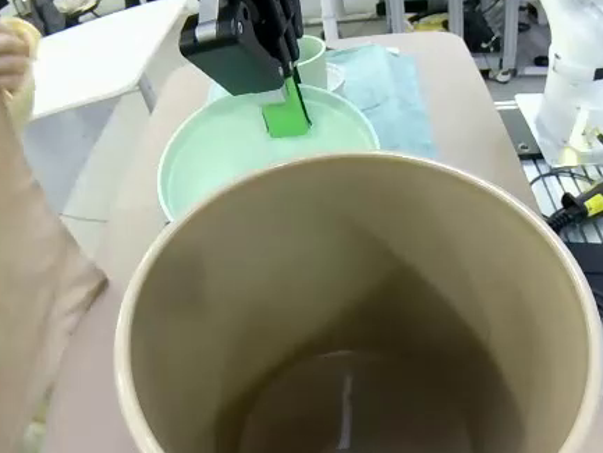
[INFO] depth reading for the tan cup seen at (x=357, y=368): 16.5 cm
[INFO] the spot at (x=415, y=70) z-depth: 85.9 cm
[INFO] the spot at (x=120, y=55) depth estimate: 121.1 cm
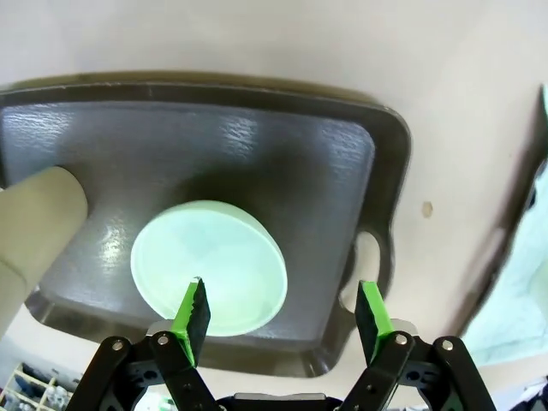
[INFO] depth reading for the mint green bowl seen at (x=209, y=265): 22.0 cm
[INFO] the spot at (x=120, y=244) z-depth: 26.9 cm
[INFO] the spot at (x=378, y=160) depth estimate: 22.4 cm
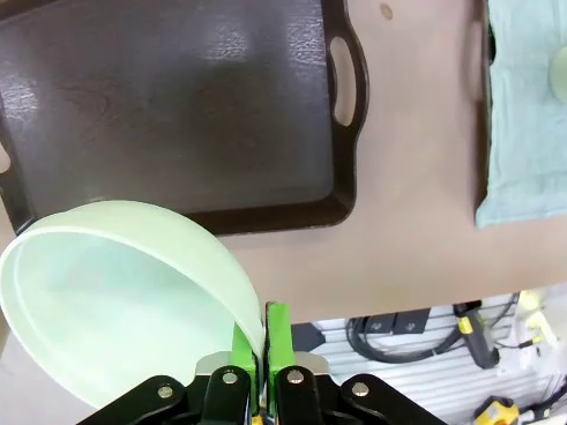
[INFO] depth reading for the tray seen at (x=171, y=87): 38.6 cm
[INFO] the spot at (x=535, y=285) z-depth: 51.2 cm
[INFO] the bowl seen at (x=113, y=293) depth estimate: 16.6 cm
